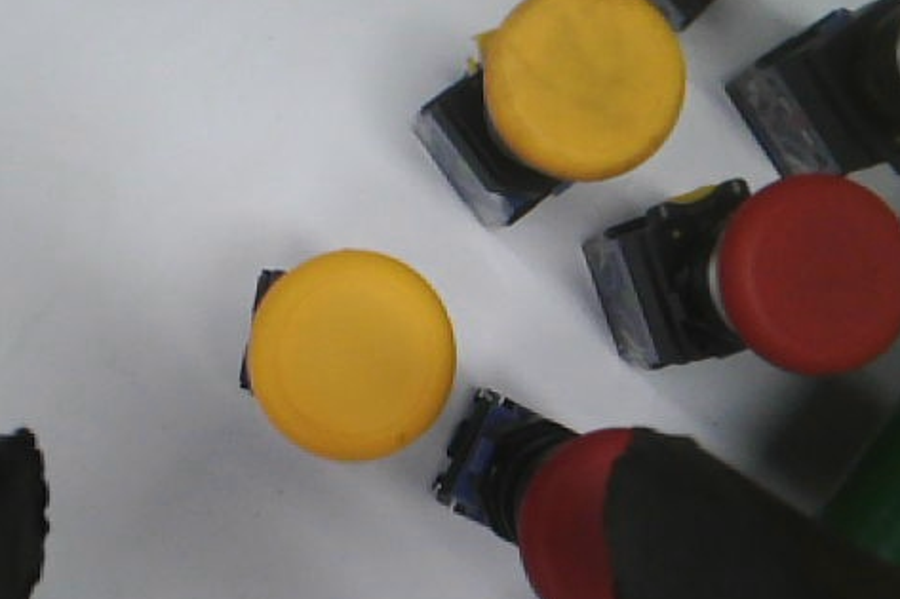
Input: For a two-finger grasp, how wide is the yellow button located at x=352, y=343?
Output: approx. 0.038 metres
